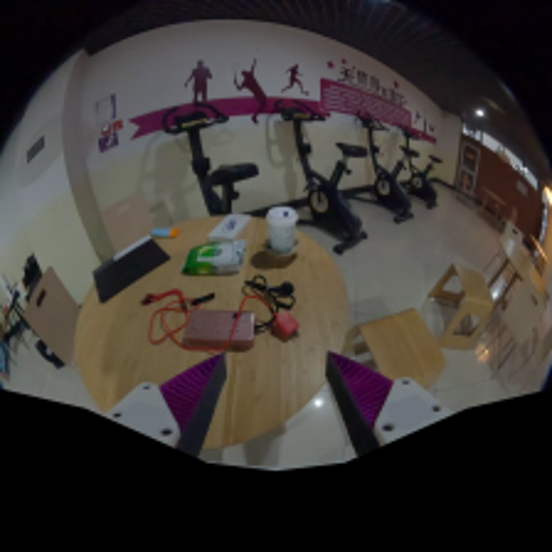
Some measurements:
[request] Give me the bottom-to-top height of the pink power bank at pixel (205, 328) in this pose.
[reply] 3.2 centimetres
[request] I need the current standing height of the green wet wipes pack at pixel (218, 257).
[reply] 4.3 centimetres
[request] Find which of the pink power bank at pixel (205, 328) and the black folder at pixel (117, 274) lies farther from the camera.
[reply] the black folder
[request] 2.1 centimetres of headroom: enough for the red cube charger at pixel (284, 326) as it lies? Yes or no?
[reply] no
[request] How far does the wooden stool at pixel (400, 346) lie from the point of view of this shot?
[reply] 77.2 centimetres
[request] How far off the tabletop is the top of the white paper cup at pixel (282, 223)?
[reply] 15.6 centimetres
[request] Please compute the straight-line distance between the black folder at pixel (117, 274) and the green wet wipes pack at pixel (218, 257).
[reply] 41.4 centimetres
